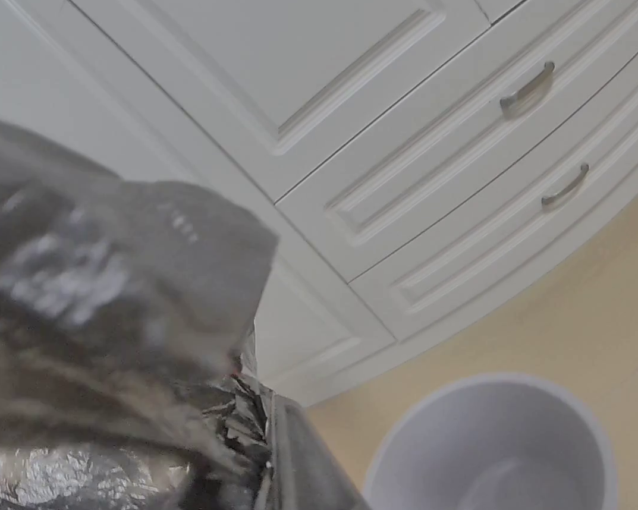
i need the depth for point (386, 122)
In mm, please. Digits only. 396
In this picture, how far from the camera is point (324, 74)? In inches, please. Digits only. 14.2
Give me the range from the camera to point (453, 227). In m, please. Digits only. 0.485
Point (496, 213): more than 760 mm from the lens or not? nope
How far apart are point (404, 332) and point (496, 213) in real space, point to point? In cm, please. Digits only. 27.4
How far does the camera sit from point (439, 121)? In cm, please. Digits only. 39.9
